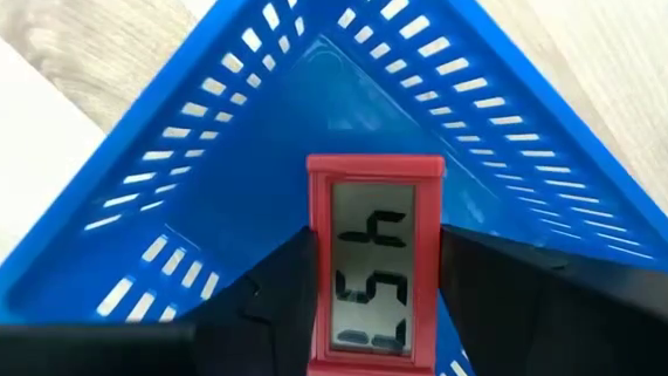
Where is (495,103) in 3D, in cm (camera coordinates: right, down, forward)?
(4.3, -2.2, 9.8)

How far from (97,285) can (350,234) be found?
0.064m

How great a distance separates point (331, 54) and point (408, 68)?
0.029 meters

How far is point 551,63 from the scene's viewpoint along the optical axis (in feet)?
0.462

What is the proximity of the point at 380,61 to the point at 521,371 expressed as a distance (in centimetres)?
9.5

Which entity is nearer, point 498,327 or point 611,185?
point 498,327

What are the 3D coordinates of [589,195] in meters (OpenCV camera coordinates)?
(0.072, 0.002, 0.105)

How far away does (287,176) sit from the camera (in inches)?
5.35

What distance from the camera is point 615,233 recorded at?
113mm

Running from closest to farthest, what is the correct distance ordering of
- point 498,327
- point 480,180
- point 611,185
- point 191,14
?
point 498,327, point 611,185, point 191,14, point 480,180

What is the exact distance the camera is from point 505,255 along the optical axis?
72 mm

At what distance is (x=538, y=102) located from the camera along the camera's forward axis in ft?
0.277

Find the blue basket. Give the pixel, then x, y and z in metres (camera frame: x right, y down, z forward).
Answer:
[207,169], at (-0.043, -0.006, 0.131)

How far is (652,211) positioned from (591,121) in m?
0.067

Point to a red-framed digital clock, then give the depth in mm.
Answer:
(376, 264), 101 mm

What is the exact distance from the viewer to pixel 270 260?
0.081 meters

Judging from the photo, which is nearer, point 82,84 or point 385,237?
point 385,237

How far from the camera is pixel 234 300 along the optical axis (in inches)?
2.52

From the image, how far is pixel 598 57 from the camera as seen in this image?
5.61 inches
